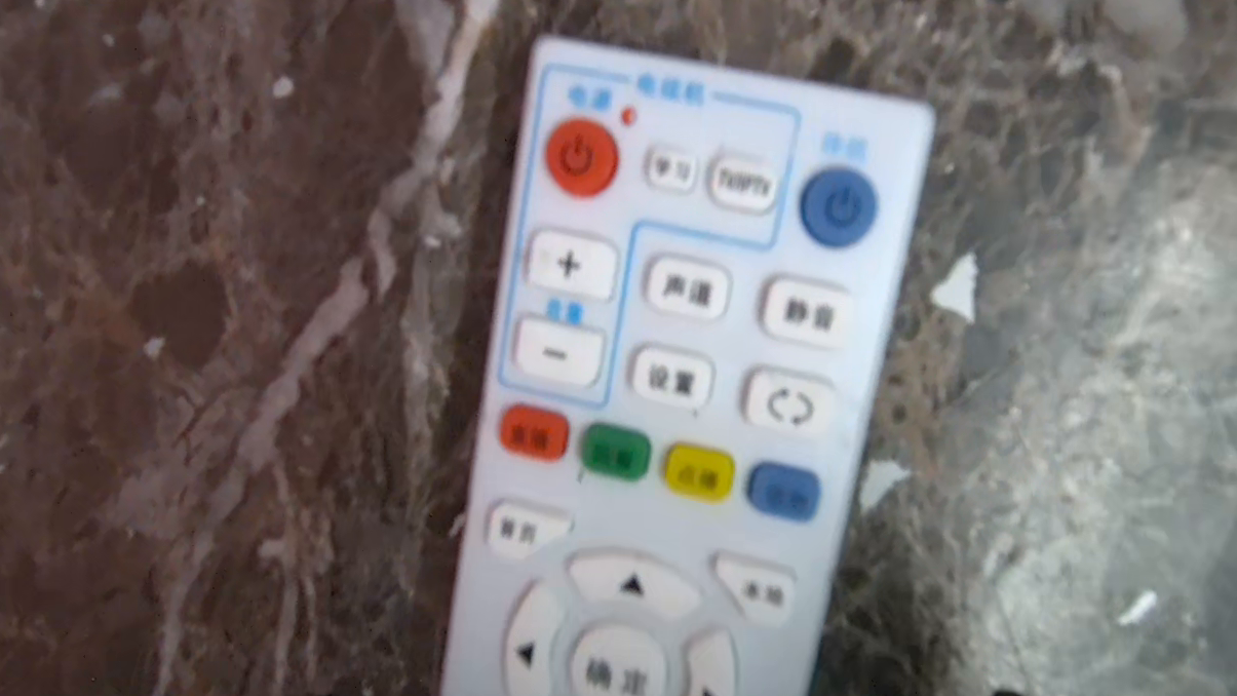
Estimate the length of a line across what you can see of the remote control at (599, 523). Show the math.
True span ≈ 4.8 cm
Opposite edges: (468, 503), (836, 561)
Span in pixels = √((836 − 468)² + (561 − 503)²) = 373 px
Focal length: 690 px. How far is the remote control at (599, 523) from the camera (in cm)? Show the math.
Depth = focal length × true span / span in pixels = 690 × 4.8 / 373 = 8.9 cm
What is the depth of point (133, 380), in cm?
11.5
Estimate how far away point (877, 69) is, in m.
0.094
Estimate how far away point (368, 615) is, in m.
0.116
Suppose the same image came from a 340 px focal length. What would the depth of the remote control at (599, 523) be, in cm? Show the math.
Depth = focal length × true span / span in pixels = 340 × 4.8 / 373 = 4.4 cm
